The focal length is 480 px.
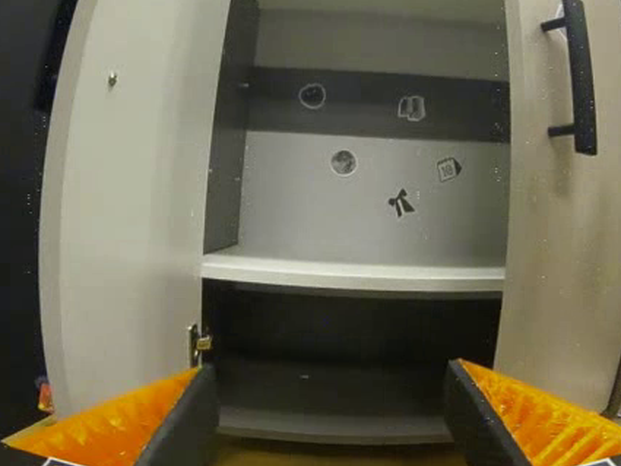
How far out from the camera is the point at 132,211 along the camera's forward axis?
0.922 ft

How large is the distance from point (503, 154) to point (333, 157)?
0.272 meters

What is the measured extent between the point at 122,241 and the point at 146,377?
121mm

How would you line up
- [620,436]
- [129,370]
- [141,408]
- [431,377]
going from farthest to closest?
[431,377], [129,370], [141,408], [620,436]

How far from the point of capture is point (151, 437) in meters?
0.106

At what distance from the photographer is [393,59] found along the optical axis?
687 millimetres

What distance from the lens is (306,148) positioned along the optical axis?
71.1 cm

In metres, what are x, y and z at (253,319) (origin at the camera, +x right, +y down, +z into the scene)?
(-0.091, 0.156, 0.736)

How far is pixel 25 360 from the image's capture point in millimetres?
896

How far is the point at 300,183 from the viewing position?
721 millimetres

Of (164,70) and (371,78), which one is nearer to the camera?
(164,70)

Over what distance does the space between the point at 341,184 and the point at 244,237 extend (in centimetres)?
17.6

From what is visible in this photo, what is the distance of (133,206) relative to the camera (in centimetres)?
28.3

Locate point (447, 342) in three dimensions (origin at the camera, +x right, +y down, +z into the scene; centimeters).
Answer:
(21.8, 20.8, 73.3)

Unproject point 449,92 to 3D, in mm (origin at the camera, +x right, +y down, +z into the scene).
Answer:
(217, -246, 688)

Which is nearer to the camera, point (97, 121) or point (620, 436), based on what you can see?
point (620, 436)

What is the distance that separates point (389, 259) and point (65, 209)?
1.941 ft

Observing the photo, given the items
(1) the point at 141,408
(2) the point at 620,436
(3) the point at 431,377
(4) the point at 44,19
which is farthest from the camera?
(4) the point at 44,19

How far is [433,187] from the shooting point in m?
0.715

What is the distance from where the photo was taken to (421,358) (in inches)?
29.08

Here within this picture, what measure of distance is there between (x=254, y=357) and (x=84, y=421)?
611mm

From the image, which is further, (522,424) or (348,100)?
(348,100)

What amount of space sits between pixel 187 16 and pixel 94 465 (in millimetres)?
351
